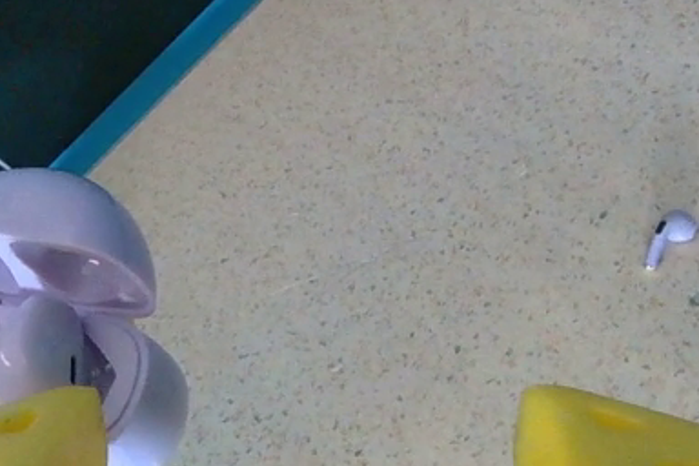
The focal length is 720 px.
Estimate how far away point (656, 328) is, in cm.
33.2
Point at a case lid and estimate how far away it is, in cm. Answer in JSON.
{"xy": [13, 235], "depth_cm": 10.0}
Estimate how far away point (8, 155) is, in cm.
68.7
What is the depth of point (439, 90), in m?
0.492
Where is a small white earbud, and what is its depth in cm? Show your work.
Pixel: (678, 230)
Edges: (646, 253), (692, 217)
Size in the image = √((692 − 646)² + (253 − 217)²) = 58 px
Physical size ≈ 2.8 cm
Depth = focal length × physical size ÷ size in the image = 720 × 2.8 ÷ 58 = 34.8 cm
